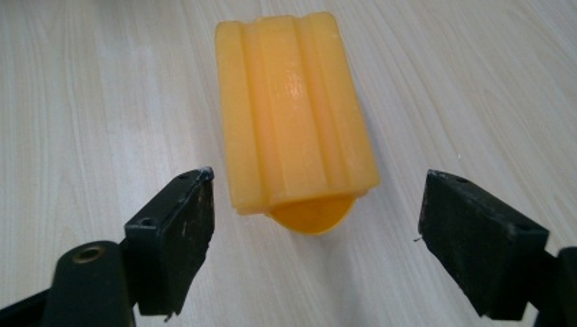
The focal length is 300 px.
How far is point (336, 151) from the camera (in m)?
0.143
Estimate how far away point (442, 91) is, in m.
0.257
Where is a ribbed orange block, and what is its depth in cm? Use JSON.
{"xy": [301, 166], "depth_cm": 14.1}
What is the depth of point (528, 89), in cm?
25.9
